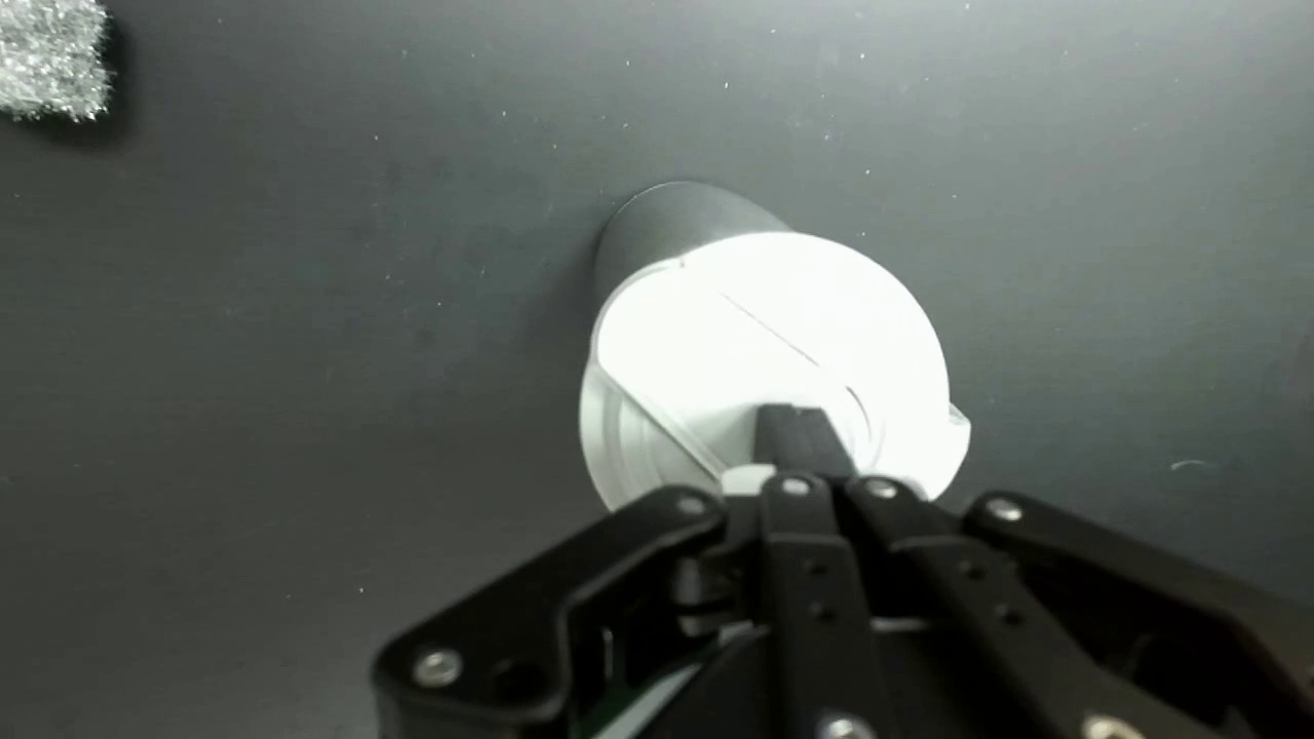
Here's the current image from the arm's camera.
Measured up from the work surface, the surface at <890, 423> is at 24.5 centimeters.
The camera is 40.6 centimeters above the work surface.
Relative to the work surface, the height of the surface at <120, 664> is 0.0 centimeters.
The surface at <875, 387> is 24.4 centimeters above the work surface.
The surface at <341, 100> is 0.0 centimeters above the work surface.
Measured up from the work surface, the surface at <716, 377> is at 24.2 centimeters.
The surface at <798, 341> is 24.2 centimeters above the work surface.
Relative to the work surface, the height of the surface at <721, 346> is 24.0 centimeters.
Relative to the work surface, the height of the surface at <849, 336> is 24.2 centimeters.
